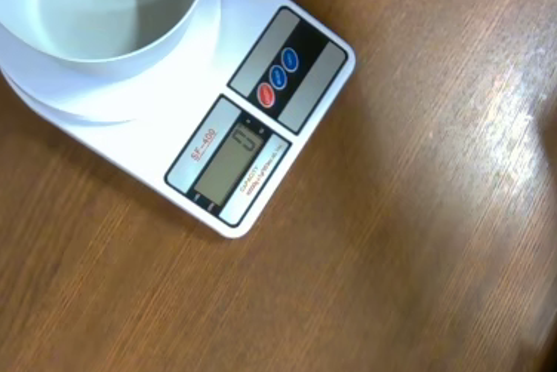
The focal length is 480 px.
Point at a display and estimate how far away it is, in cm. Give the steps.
Location: (240, 147)
Opposite edges: (206, 198), (251, 131)
Size in the image = sqrt((251 - 206)^2 + (198 - 131)^2) = 81 px
True size ≈ 5.2 cm
Depth = focal length * true size / size in the image = 480 * 5.2 / 81 = 30.8 cm
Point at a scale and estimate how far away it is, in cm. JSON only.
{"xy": [200, 125], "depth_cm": 30.3}
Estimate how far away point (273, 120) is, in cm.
31.1
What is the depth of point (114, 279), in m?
0.31
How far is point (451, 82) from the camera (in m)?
0.34
